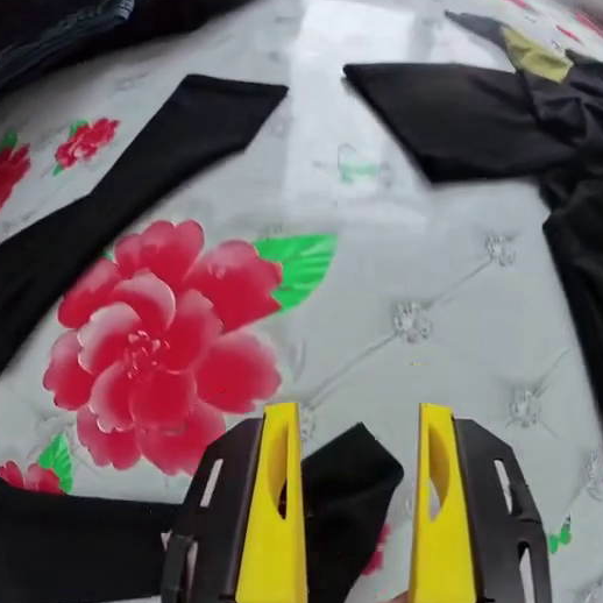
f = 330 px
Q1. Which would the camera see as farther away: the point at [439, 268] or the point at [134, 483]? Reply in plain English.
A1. The point at [439, 268] is farther.

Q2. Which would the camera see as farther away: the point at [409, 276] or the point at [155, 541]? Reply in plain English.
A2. The point at [409, 276] is farther.

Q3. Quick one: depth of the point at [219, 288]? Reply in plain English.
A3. It's roughly 28.1 centimeters from the lens.

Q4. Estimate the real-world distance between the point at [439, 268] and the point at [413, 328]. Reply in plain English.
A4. approx 6.7 centimeters

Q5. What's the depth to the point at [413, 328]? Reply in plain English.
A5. Its depth is about 26.9 centimeters.

